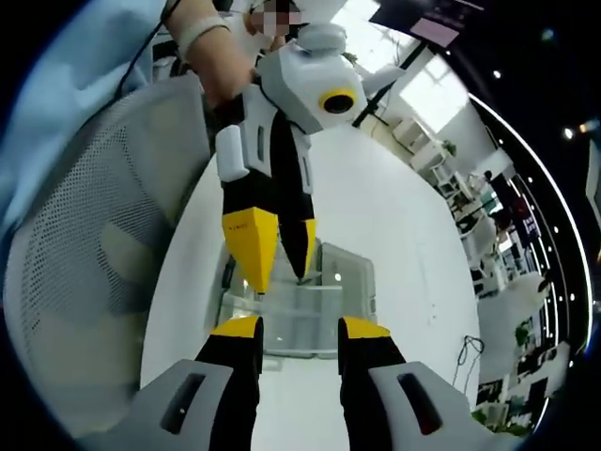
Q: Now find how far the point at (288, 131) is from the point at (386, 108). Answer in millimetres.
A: My estimate is 4834 mm.
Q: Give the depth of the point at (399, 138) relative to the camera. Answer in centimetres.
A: It's about 370.7 cm away.
